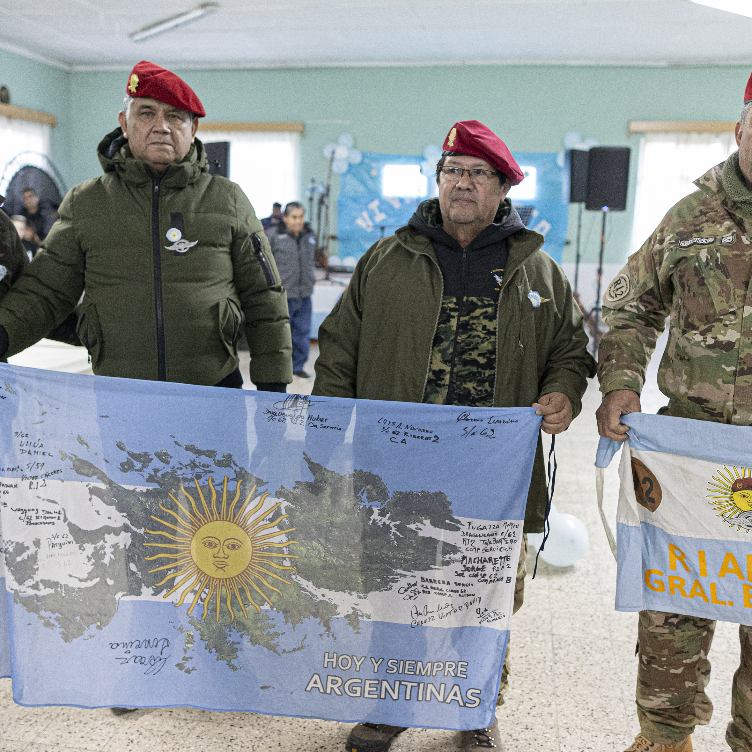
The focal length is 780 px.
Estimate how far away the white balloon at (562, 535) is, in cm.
293.9
